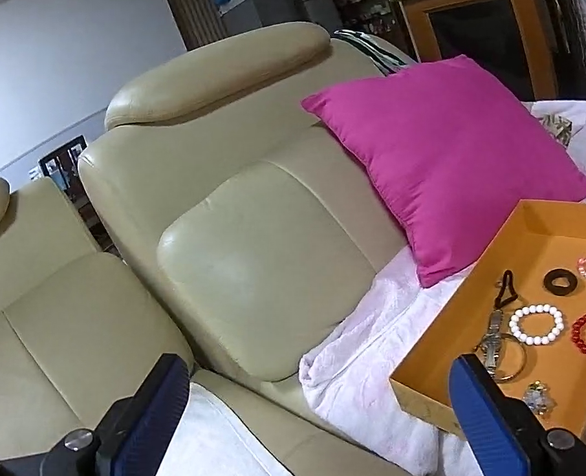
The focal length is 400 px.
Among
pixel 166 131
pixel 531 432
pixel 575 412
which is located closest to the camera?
pixel 531 432

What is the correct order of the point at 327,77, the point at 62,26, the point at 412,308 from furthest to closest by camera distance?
the point at 62,26, the point at 327,77, the point at 412,308

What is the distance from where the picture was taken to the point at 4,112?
10.029 feet

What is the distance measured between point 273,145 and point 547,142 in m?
0.49

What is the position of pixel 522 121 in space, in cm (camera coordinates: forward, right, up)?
(58.3, 39.2, 20.5)

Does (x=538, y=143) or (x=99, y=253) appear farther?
(x=99, y=253)

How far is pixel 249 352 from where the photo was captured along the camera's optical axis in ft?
1.81

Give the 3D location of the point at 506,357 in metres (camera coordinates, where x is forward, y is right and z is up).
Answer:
(0.374, 0.232, -0.130)

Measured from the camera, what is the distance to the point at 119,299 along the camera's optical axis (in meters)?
0.61

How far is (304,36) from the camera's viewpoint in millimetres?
793

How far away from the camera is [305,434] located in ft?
1.44

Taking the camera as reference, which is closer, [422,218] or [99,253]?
[422,218]

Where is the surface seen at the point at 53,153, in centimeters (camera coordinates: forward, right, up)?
(224.8, -159.1, 56.7)

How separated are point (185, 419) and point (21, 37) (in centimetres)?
435.2

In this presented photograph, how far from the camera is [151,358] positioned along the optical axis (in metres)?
0.58

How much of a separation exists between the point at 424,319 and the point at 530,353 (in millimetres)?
160

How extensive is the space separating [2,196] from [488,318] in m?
0.82

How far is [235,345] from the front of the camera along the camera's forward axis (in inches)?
21.83

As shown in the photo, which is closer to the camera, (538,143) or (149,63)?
(538,143)

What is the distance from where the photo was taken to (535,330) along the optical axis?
38.3 centimetres

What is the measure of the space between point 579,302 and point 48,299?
763 millimetres

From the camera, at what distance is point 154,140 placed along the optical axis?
25.15 inches

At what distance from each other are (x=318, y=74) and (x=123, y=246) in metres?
0.54
